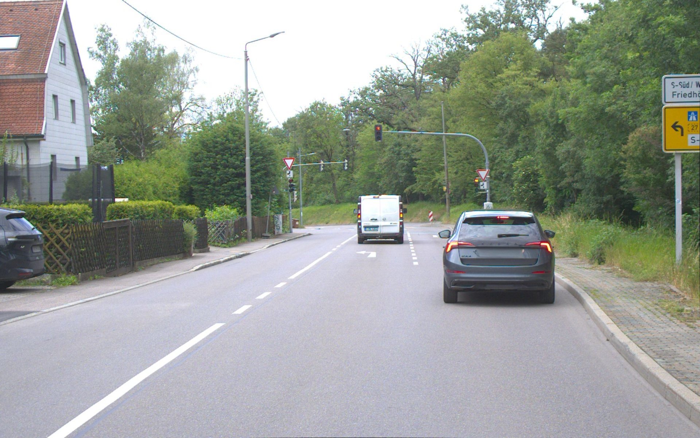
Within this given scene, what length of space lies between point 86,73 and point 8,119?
9.10m

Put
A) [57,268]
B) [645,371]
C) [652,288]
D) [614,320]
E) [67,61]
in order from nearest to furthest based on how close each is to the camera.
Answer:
[645,371], [614,320], [652,288], [57,268], [67,61]

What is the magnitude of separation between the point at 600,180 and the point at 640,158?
17.6 m

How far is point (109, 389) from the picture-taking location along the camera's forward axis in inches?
430

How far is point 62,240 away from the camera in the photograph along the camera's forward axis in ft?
86.4

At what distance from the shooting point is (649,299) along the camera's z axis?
20.0m

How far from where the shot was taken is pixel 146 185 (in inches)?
2070

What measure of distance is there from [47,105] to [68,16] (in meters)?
6.30

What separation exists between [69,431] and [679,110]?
15.1 meters

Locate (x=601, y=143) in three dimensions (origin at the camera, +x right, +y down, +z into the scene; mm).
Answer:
(11007, -3032, 54106)

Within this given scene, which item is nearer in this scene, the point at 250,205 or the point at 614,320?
the point at 614,320

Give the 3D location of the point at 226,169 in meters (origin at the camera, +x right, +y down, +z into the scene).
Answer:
(-5.80, -2.13, 59.91)

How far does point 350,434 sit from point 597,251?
23.5 m

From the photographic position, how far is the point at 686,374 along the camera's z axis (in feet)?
36.5

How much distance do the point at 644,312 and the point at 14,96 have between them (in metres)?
47.5

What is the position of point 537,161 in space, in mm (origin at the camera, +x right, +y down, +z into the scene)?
(11953, -3319, 78753)

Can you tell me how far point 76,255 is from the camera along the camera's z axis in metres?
26.6

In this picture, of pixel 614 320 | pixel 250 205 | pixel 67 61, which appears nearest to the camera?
pixel 614 320

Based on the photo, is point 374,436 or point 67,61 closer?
point 374,436

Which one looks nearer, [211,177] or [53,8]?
[211,177]

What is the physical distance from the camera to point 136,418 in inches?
370

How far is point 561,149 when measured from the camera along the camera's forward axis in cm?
6878

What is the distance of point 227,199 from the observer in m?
59.7
